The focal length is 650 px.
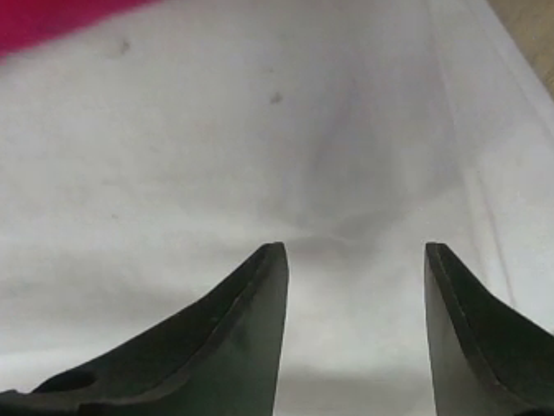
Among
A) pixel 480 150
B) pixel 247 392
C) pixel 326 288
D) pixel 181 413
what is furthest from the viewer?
pixel 326 288

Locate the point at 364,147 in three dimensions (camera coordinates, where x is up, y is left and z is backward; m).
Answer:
(0.015, -0.022, -0.162)

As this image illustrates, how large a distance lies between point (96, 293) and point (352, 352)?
2.91 inches

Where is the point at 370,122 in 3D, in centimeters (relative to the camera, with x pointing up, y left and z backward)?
(2.1, -2.3, -15.8)

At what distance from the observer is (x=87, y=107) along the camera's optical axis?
0.527 ft

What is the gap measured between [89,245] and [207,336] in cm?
9.2

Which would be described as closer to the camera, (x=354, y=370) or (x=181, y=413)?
(x=181, y=413)

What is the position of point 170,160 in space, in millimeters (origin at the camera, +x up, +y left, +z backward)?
(12, 26, -166)

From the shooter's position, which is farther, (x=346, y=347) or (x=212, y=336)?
(x=346, y=347)

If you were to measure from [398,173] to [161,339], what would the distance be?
0.287ft

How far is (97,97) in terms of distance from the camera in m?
0.159

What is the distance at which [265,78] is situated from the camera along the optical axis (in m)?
0.154

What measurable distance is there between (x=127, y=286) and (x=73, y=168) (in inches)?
1.44

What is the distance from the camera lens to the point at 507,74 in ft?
0.495

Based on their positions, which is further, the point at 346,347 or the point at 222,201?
the point at 346,347

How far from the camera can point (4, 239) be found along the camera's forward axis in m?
0.179

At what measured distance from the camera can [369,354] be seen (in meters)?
0.192

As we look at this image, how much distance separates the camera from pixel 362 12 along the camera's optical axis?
0.145m

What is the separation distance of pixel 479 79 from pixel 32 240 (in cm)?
12.2

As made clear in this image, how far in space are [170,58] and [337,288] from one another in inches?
3.01

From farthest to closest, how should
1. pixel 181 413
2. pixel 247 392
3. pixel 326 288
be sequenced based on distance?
1. pixel 326 288
2. pixel 247 392
3. pixel 181 413

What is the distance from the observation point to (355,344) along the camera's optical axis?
19.1cm

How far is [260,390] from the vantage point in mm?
122
